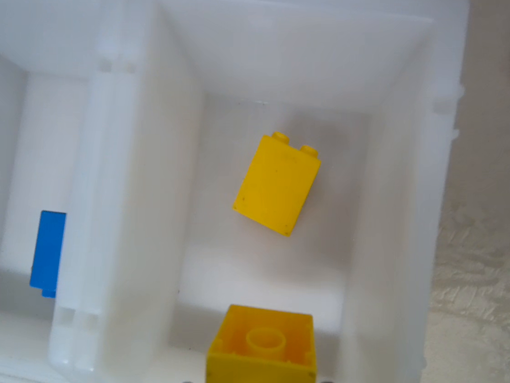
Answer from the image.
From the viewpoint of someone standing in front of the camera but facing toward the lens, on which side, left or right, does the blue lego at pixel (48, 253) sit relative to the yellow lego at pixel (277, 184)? right
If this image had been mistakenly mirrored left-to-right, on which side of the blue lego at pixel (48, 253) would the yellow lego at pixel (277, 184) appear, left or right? left
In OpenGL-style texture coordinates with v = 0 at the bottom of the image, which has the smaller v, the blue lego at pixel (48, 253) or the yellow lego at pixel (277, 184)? the blue lego
